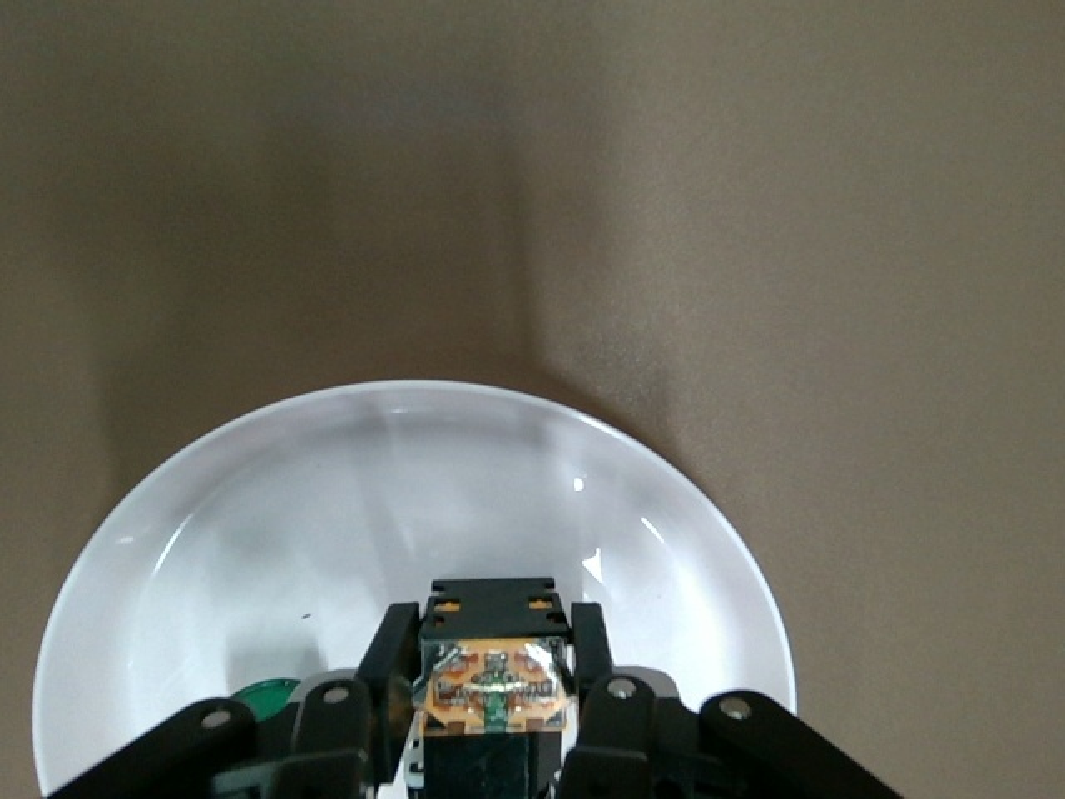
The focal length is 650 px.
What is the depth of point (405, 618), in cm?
14.8
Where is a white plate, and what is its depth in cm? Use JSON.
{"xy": [257, 558], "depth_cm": 15.9}
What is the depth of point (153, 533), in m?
0.15
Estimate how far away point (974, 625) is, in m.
0.18
